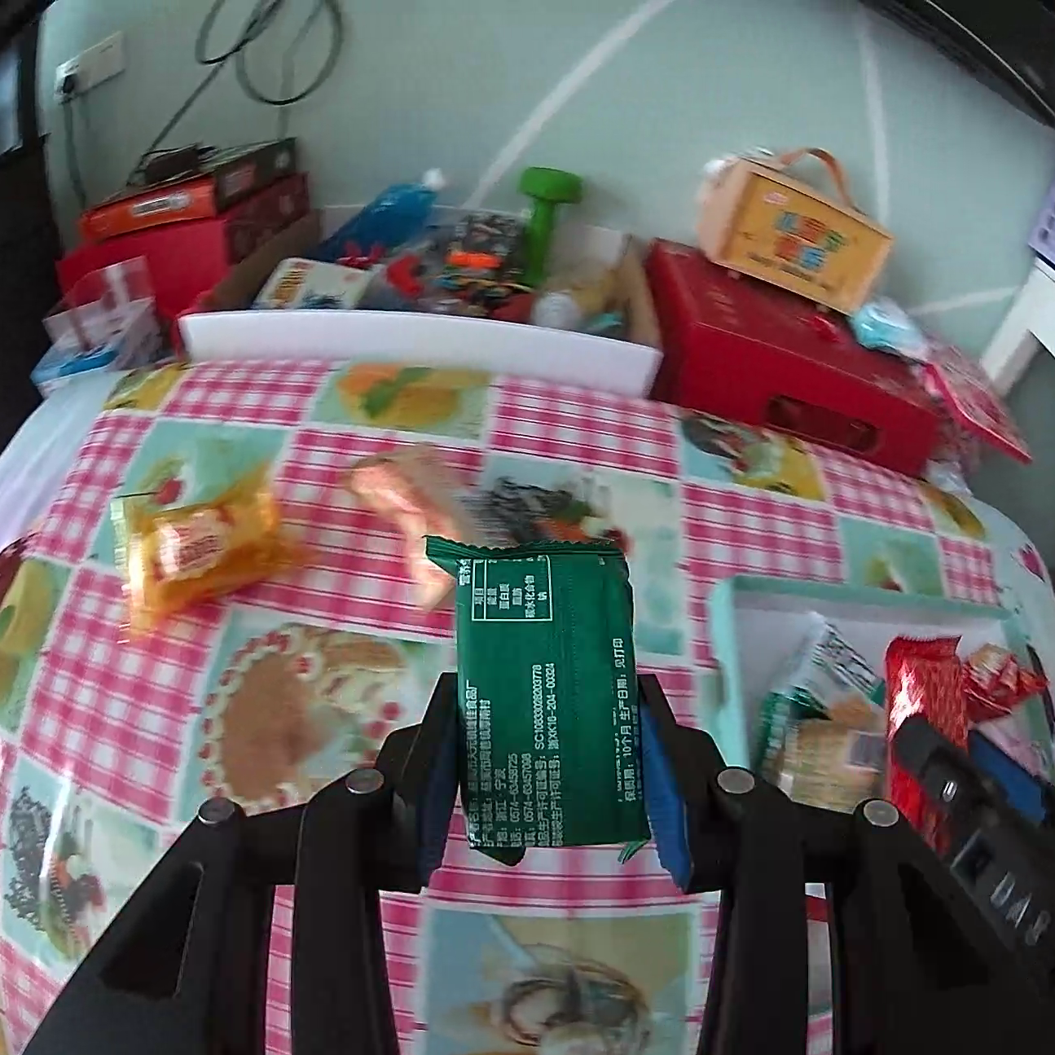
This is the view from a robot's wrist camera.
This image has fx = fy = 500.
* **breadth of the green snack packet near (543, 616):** 1.5 inches
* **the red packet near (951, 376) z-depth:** 16.8 inches
